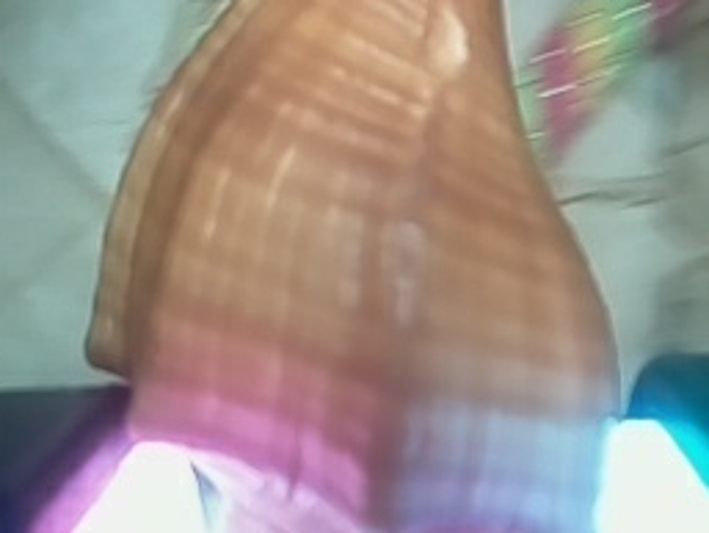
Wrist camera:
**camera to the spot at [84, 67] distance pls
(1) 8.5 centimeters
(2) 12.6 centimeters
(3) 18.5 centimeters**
(3) 18.5 centimeters

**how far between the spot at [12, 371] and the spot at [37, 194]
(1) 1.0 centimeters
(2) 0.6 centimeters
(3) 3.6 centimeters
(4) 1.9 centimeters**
(3) 3.6 centimeters

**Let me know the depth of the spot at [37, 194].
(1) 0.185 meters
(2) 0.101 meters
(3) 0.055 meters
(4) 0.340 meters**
(1) 0.185 meters

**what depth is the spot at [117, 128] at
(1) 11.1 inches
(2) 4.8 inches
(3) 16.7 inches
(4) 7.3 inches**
(4) 7.3 inches

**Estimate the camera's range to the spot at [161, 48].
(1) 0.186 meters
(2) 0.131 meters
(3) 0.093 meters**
(1) 0.186 meters

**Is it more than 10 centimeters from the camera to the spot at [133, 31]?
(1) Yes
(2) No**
(1) Yes

